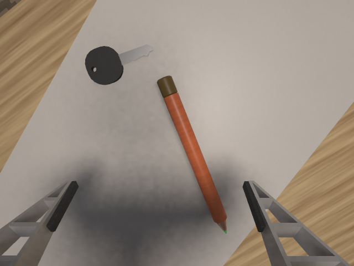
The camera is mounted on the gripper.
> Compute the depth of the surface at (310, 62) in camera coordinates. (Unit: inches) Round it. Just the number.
6
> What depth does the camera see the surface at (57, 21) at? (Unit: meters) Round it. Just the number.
0.14
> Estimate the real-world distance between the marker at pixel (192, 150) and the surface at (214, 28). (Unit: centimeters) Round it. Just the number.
10
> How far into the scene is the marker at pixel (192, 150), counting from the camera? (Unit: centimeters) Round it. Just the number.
14
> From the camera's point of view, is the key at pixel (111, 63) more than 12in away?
No
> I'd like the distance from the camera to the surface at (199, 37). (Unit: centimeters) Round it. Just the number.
14
